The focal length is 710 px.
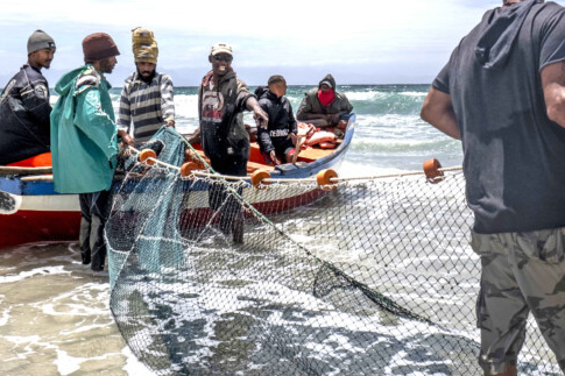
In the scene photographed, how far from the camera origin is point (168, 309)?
5560mm

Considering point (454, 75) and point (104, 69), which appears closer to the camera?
point (454, 75)

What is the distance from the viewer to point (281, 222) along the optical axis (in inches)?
344

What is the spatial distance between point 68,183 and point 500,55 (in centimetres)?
454

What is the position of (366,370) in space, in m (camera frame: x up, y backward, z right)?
(-1.11, -4.28, 0.51)

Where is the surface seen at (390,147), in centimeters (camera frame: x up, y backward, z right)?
(123, -2131, 328)

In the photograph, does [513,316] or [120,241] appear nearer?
[513,316]

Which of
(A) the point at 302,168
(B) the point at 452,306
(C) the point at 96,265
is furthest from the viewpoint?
(A) the point at 302,168

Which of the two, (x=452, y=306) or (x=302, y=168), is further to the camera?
(x=302, y=168)

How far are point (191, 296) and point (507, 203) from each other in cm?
379

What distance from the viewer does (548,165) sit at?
2.49m

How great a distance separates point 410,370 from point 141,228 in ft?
8.27

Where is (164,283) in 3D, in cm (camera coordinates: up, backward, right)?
(-81, -614, -98)

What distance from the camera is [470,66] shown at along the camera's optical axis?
8.80 feet

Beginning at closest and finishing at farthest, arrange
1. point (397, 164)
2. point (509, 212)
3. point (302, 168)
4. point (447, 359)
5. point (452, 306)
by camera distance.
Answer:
point (509, 212) → point (447, 359) → point (452, 306) → point (302, 168) → point (397, 164)

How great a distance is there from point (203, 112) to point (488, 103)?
4.96m

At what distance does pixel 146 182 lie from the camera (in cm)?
595

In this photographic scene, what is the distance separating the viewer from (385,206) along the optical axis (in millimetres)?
9610

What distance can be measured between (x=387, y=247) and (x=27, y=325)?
3665 millimetres

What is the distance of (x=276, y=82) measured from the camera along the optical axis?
9.84 metres

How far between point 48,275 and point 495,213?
197 inches

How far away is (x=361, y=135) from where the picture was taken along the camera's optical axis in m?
24.9

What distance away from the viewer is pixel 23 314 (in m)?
5.53
